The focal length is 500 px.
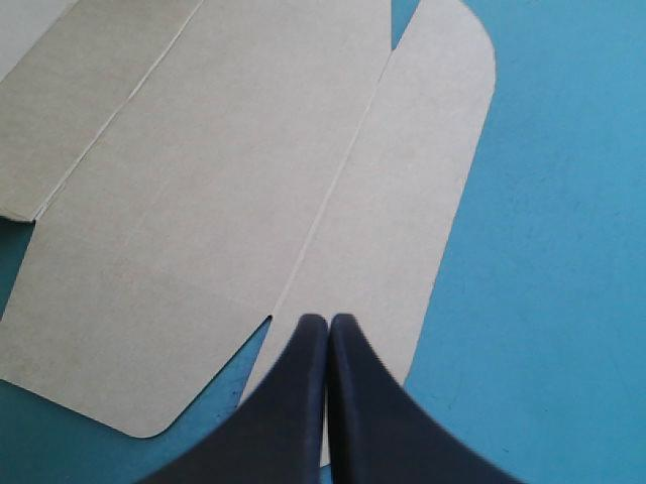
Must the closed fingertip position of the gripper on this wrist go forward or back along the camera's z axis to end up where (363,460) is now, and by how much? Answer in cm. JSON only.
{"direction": "back", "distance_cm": 5.8}

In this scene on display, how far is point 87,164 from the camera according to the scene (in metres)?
0.38

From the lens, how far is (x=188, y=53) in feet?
1.44

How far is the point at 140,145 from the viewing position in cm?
39.2

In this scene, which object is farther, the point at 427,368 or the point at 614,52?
the point at 614,52

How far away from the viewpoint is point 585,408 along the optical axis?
34.1cm

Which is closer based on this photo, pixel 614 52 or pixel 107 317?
pixel 107 317

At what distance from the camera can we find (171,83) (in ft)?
1.38

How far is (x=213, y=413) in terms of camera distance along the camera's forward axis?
0.31 m

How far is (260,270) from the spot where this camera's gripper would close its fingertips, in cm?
23.9

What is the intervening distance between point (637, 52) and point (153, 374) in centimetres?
53.9

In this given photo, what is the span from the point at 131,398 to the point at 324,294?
0.457 feet

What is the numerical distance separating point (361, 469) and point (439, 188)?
0.36 meters

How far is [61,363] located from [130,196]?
4.87 inches

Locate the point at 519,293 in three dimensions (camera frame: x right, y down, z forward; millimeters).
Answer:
(147, 56, 374)

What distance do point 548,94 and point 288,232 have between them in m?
0.28

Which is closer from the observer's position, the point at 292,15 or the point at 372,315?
the point at 372,315

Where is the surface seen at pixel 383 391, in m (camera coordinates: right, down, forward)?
(0.010, 0.029, 0.085)

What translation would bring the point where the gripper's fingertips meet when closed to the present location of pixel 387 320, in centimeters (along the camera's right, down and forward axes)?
(4.5, 4.0, 23.0)

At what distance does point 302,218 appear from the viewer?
0.38m

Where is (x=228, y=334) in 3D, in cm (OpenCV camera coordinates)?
(-6.2, 7.7, 33.4)

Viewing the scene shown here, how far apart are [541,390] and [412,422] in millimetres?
312

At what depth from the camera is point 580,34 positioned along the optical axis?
513mm

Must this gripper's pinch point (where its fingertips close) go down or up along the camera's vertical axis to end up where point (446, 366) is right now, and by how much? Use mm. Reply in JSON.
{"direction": "down", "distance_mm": 69}

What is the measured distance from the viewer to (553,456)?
324mm
